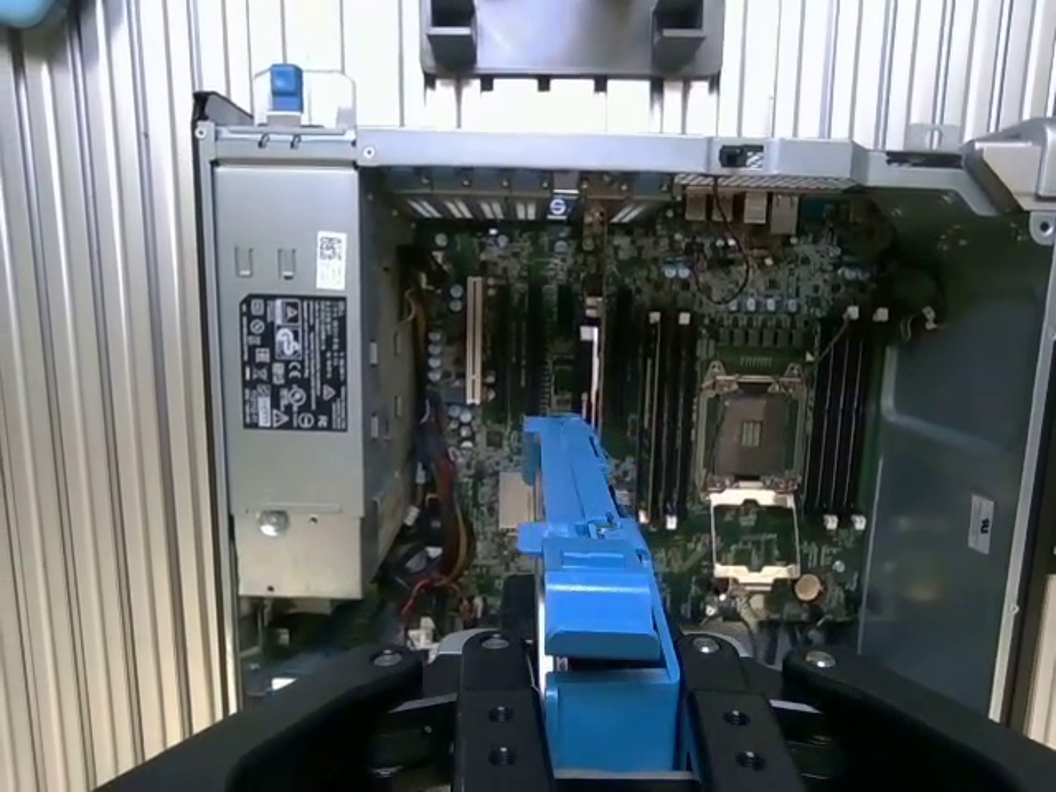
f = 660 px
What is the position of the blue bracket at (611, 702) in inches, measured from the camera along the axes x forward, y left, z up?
(4.3, -0.6, -2.0)

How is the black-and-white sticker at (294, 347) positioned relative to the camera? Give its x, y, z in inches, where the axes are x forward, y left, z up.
(12.3, 4.4, 1.1)

